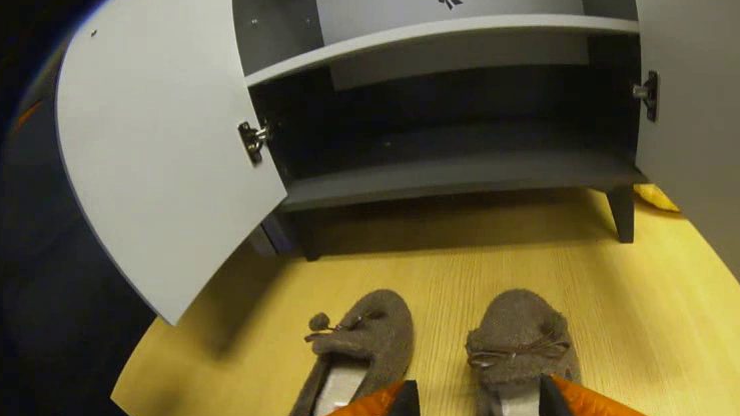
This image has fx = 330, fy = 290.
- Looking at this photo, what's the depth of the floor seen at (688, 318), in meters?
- 0.18 meters
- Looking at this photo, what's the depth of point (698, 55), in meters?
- 0.11 meters
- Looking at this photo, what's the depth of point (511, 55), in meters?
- 0.48 meters
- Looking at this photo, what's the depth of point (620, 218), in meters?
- 0.31 meters
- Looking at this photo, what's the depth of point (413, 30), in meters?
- 0.28 meters
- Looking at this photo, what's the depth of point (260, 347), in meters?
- 0.37 meters
